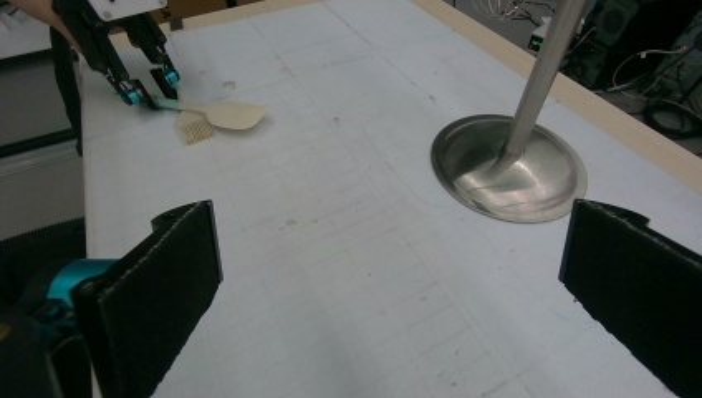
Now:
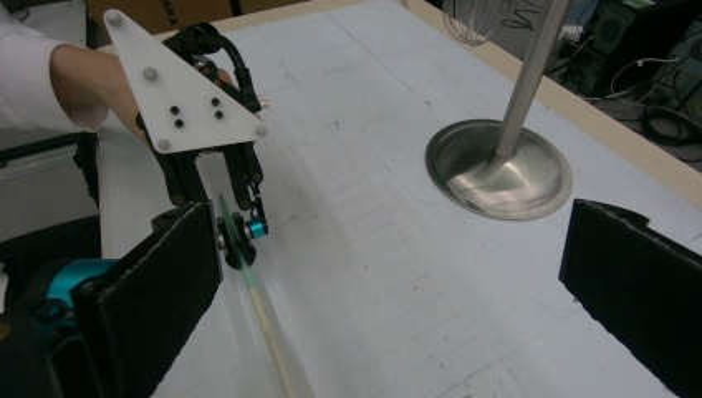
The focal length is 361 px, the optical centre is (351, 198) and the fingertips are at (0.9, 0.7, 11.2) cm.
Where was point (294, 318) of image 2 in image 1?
[296, 331]
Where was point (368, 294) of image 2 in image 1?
[373, 305]
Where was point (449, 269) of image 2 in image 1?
[459, 277]
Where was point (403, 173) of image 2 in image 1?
[407, 172]
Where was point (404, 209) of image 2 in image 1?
[409, 212]
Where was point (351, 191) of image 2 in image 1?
[353, 193]
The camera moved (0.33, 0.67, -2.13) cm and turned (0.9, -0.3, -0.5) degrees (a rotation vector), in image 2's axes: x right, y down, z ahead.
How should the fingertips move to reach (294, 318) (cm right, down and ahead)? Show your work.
Same point in image 1: (296, 331)
Lens distortion: small
Without the rotation = (296, 331) rotated by (-0.9, 0.3, 0.5) degrees = (296, 337)
Disparity in y = 337 - 318 = 19 px
Pixels from centre = 337 - 198 = 139 px
Depth = (focal length * move down - pixels from centre * move ahead) / disparity = (361 * 0.67 - 139 * (-2.13)) / 19 = (241.87 - (-296.07)) / 19 = 537.94 / 19 = 28.3 cm
Right of the camera = (x - centre x) * depth / focal length = (294 - 351) * 28.3 / 361 = -4.5 cm
Down from the camera = (y - centre y) * depth / focal length = (318 - 198) * 28.3 / 361 = 9.4 cm
Offset = (right, down, depth) - fingertips = (-4.5, 9.4, 28.3) - (0.9, 0.7, 11.2) = (-5.4, 8.7, 17.1) cm
Between the fingers? no
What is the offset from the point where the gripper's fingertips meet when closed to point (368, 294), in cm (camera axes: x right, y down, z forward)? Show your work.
Same point in image 1: (373, 305)
Lens distortion: small
Without the rotation = (373, 305) rotated by (-0.9, 0.3, 0.5) degrees = (374, 311)
Disparity in y = 311 - 294 = 17 px
Pixels from centre = 311 - 198 = 113 px
Depth = (focal length * move down - pixels from centre * move ahead) / disparity = (361 * 0.67 - 113 * (-2.13)) / 17 = (241.87 - (-240.69)) / 17 = 482.56 / 17 = 28.4 cm
Right of the camera = (x - centre x) * depth / focal length = (368 - 351) * 28.4 / 361 = 1.3 cm
Down from the camera = (y - centre y) * depth / focal length = (294 - 198) * 28.4 / 361 = 7.6 cm
Offset = (right, down, depth) - fingertips = (1.3, 7.6, 28.4) - (0.9, 0.7, 11.2) = (0.4, 6.9, 17.2) cm
Between the fingers? no
